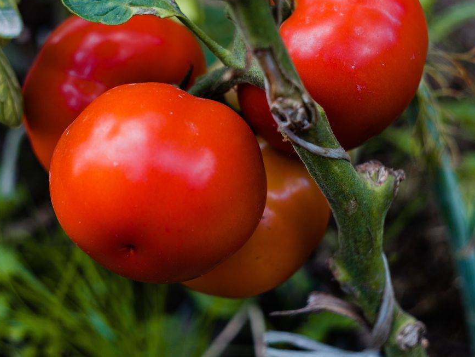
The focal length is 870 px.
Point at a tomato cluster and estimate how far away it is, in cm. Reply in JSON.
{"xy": [205, 152], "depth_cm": 27.8}
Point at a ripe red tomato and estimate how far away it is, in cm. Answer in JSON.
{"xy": [158, 181], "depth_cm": 27.4}
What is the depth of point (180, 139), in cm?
27.7
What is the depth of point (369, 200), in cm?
29.3
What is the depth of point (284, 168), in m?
0.33
